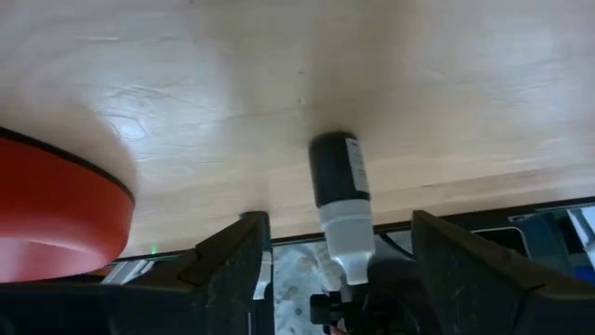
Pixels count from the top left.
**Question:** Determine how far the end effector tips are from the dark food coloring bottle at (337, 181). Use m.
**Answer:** 0.021 metres

